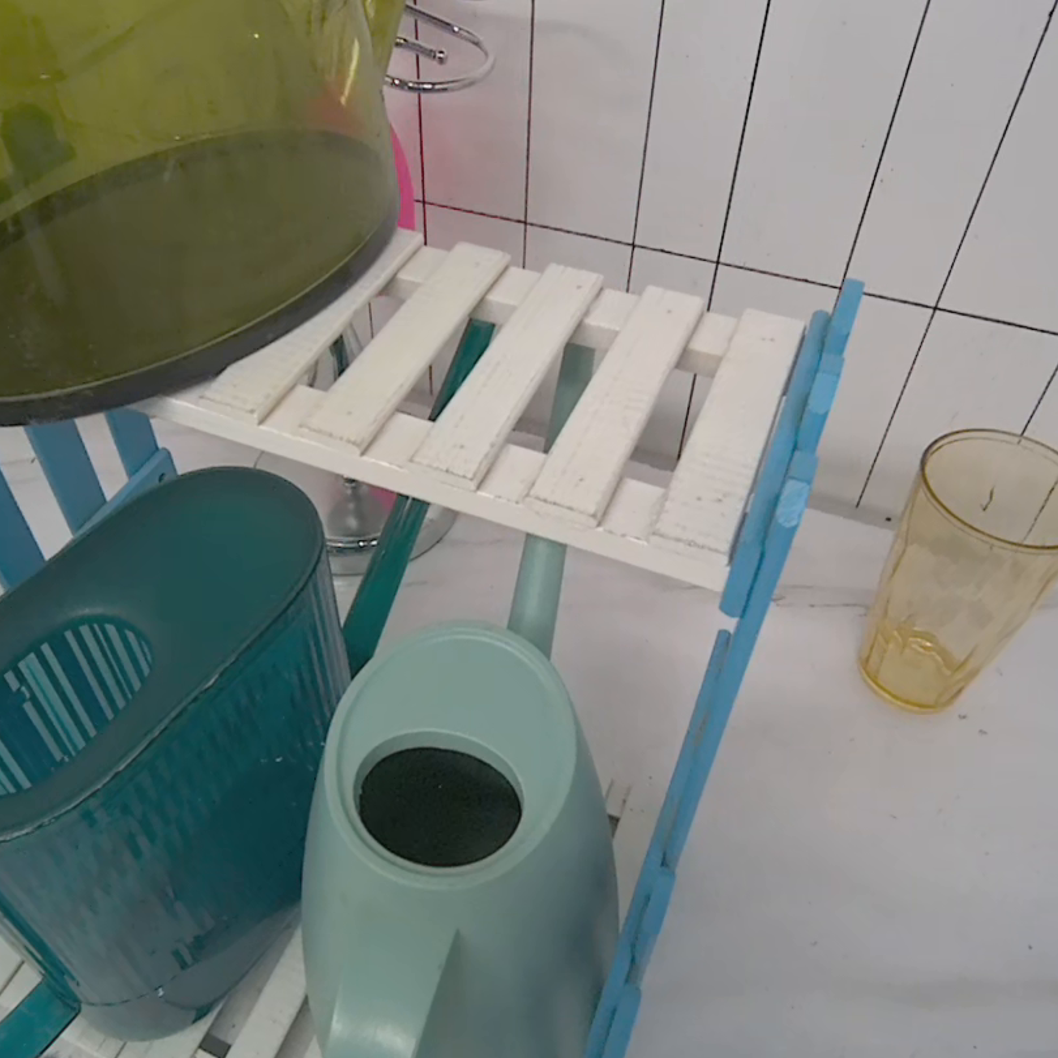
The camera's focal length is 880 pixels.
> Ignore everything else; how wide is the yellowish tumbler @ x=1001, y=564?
About 8 centimeters
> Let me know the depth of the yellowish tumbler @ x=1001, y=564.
About 42 centimeters
